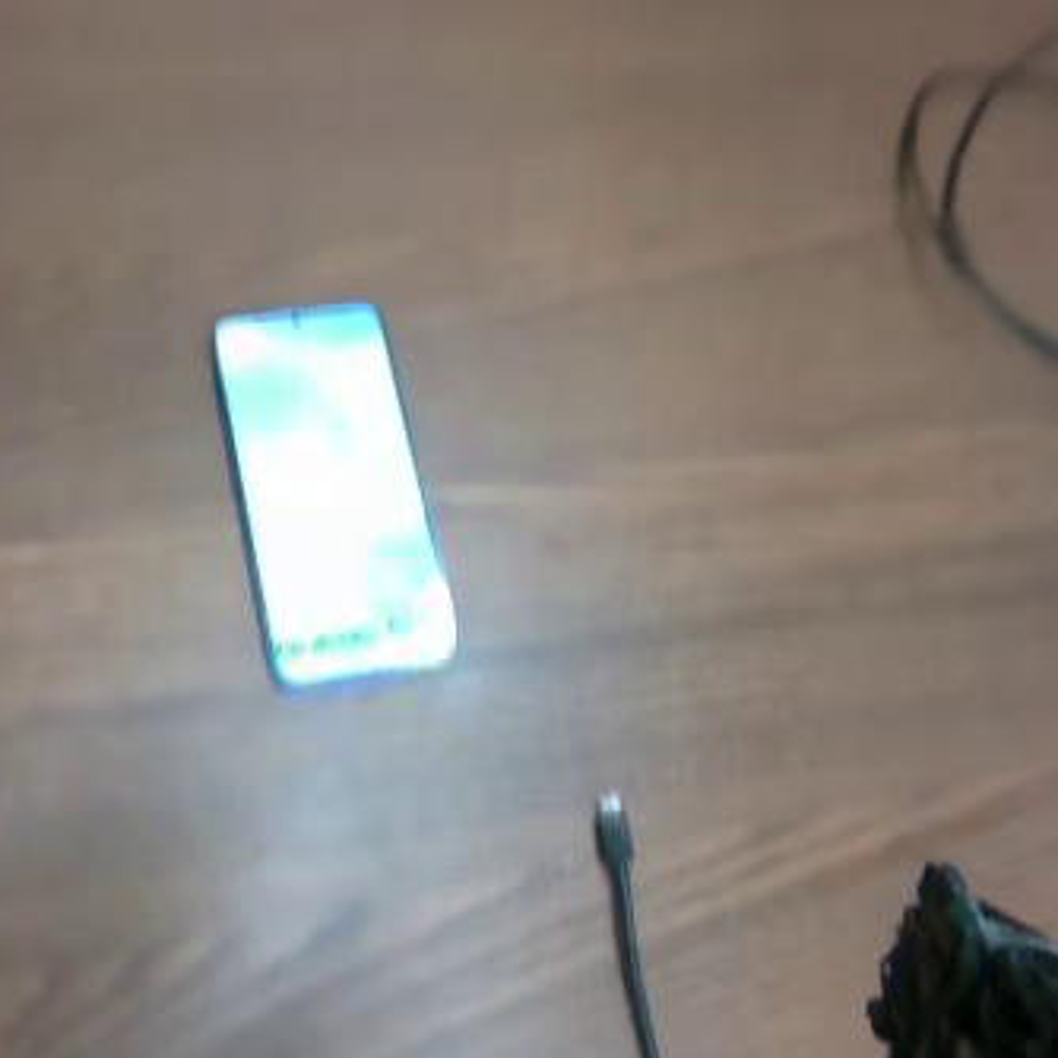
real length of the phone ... 15.9 centimeters
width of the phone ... 7.2 centimeters
